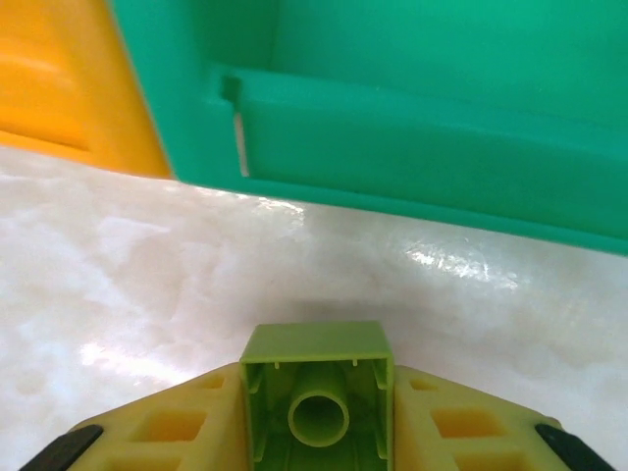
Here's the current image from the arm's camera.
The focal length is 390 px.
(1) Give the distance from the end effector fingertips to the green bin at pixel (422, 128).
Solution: 6.4 cm
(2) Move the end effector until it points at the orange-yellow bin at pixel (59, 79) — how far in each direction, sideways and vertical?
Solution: Left by 4.4 cm, up by 6.9 cm
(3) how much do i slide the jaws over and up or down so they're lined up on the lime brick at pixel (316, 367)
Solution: Left by 0.0 cm, up by 0.8 cm
